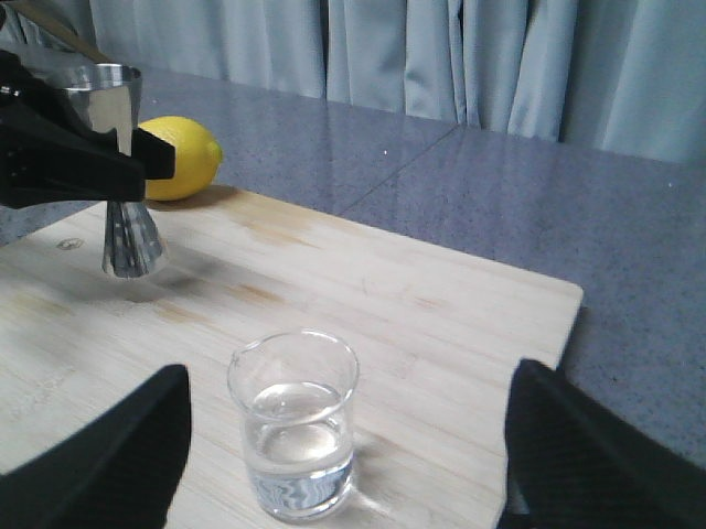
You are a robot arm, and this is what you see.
Input: How far is the lemon from where the fingertips are? In mm, please.
Output: 350mm
